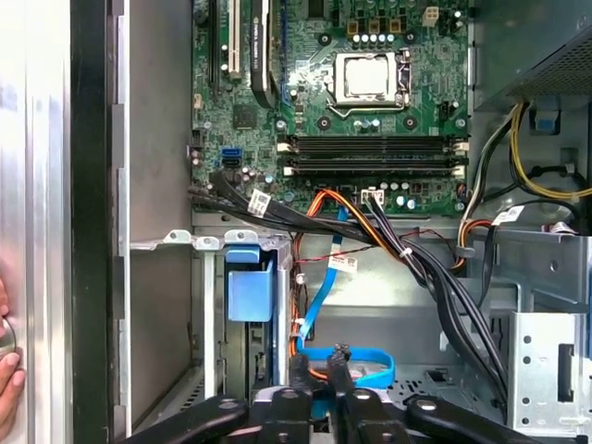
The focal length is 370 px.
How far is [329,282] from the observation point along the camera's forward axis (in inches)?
11.12

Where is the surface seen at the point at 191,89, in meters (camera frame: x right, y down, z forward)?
(-0.095, -0.126, 0.334)

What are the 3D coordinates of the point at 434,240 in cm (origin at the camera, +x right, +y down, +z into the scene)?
(12.5, 1.2, 32.7)

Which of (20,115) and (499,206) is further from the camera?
(20,115)

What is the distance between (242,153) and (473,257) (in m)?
0.21

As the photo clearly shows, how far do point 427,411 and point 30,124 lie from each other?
0.43 meters

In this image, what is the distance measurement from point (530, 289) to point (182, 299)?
26.3cm

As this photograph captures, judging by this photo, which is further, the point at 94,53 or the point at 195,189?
the point at 195,189

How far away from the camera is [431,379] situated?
0.31 metres

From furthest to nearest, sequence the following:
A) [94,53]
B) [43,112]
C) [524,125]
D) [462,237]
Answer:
[43,112], [524,125], [462,237], [94,53]

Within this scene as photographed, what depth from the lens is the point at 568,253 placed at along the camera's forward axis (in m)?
0.19

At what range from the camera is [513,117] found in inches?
11.71

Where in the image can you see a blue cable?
[365,355]

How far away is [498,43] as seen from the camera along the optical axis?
28.0cm

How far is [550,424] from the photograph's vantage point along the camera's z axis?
0.18 metres

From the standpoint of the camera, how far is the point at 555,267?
198 millimetres

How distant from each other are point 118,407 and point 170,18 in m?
0.28

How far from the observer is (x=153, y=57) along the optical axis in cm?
26.0
